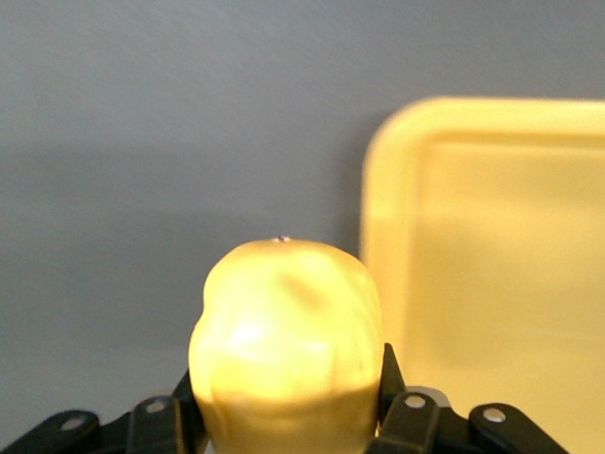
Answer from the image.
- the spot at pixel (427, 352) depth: 0.254 metres.
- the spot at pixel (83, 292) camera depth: 0.301 metres.
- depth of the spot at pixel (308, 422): 0.128 metres.
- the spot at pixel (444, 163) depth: 0.221 metres.
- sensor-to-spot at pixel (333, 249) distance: 0.143 metres.
